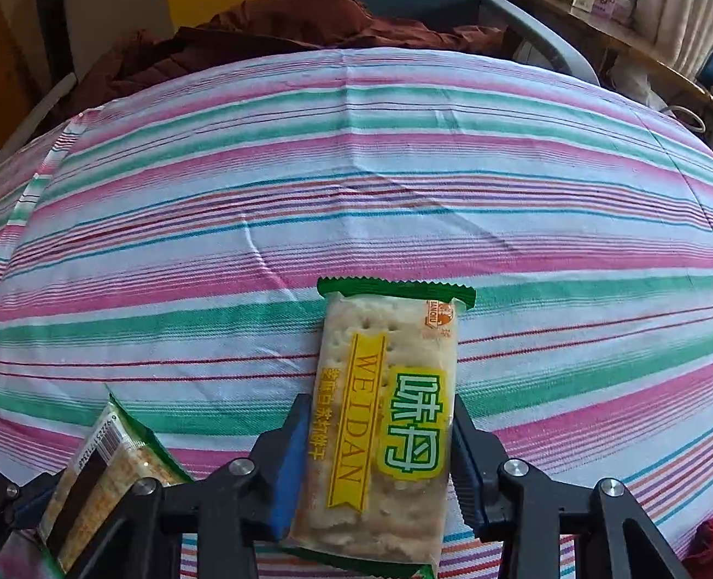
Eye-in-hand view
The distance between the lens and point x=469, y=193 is 7.2 in.
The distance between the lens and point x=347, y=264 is 6.4 in.
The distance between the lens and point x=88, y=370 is 5.4 in.
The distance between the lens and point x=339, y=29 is 13.8 in.
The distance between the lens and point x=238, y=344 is 5.7 in.
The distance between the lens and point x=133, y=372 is 5.4 in.
